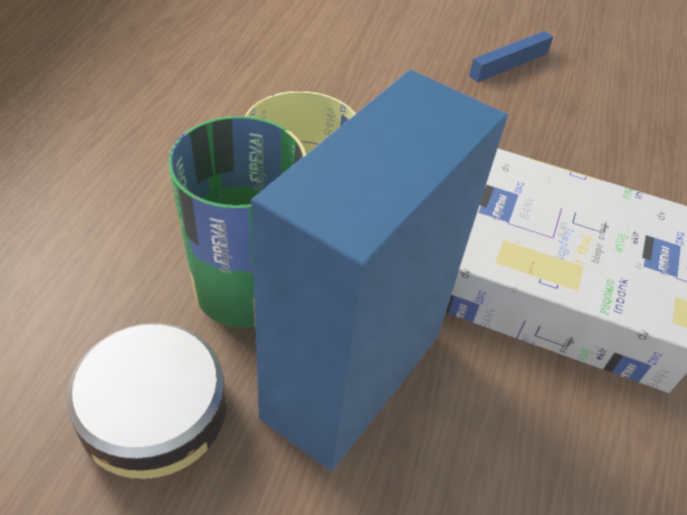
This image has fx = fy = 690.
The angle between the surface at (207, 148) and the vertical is 2°.
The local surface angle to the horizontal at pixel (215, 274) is 88°.
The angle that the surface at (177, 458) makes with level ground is 90°.
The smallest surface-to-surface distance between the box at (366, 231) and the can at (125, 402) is 1.9 centimeters.
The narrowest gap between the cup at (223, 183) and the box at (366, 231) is 3.4 centimeters.
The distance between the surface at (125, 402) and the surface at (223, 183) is 15.1 centimeters.
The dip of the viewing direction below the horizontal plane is 49°.
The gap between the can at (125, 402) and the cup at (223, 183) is 3.0 centimeters.
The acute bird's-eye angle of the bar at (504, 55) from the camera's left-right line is 36°.
